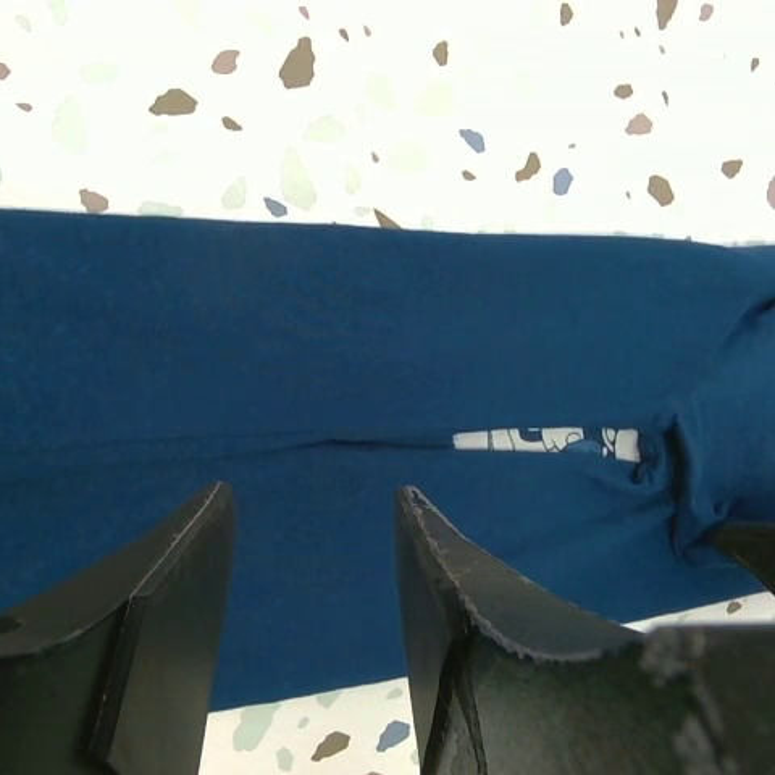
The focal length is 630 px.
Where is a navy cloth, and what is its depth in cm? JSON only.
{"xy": [39, 378], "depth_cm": 23.1}
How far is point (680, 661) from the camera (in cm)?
3.2
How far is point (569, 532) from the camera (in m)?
0.329
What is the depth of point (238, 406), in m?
0.258
